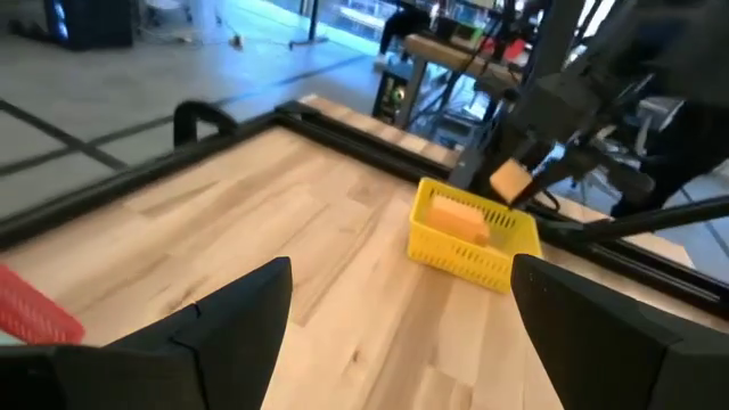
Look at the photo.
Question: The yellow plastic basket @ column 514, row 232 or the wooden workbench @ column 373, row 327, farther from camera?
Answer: yellow plastic basket

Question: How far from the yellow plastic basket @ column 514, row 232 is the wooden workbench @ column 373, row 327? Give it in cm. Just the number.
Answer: 25.0

